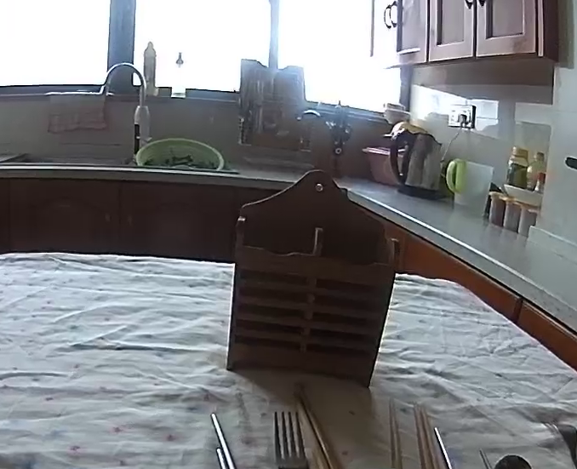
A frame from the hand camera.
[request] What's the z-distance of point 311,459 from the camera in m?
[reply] 0.35 m.
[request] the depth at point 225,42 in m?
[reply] 2.23 m.
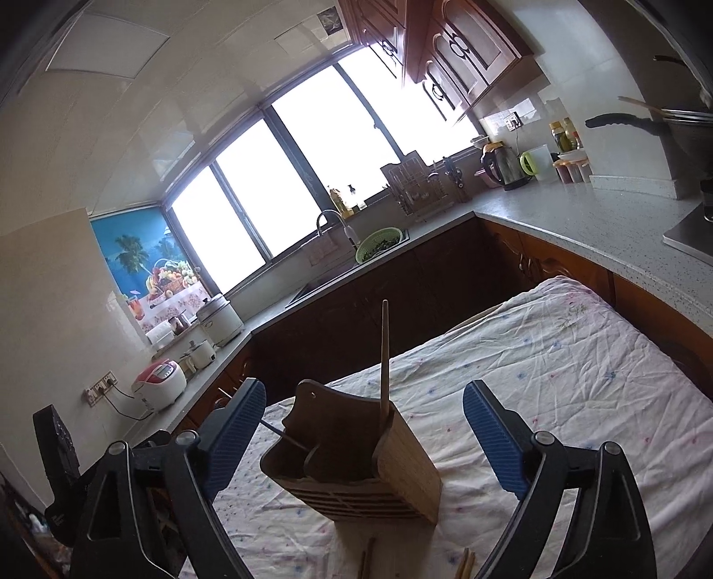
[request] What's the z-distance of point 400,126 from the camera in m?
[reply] 1.67 m.
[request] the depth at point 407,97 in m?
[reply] 1.57 m.
